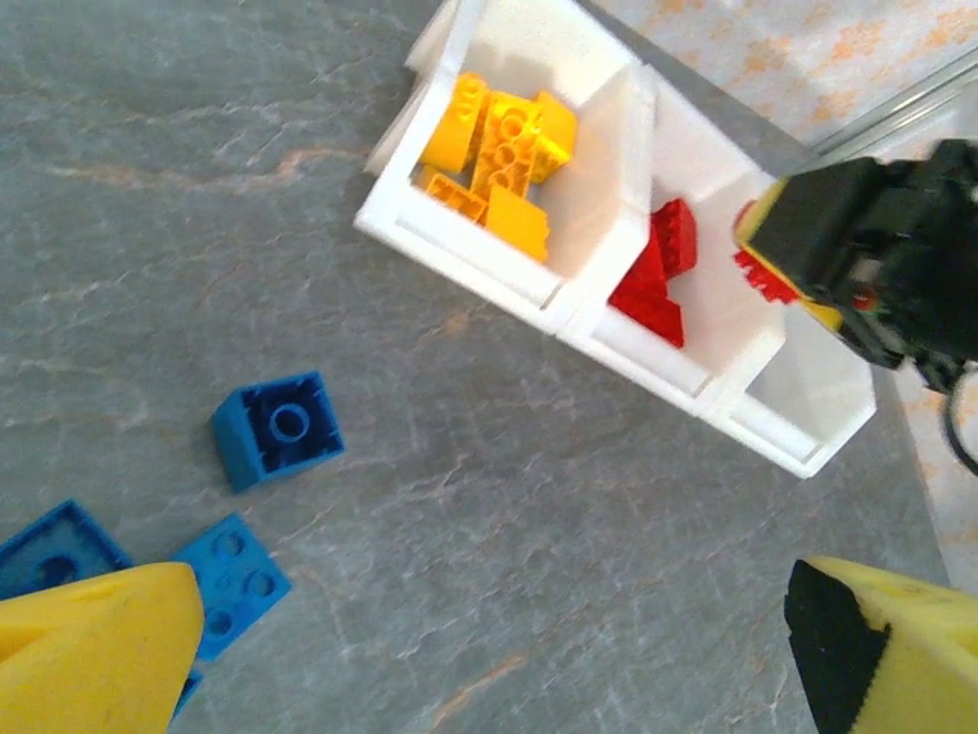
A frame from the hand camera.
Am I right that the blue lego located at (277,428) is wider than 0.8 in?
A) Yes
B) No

A

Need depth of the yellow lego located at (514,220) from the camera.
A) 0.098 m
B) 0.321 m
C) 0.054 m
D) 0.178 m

B

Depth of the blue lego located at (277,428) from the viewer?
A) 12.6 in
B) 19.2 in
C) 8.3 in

C

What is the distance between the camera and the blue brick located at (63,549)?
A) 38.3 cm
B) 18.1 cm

B

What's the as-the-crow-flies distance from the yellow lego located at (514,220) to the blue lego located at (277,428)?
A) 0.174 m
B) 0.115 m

A

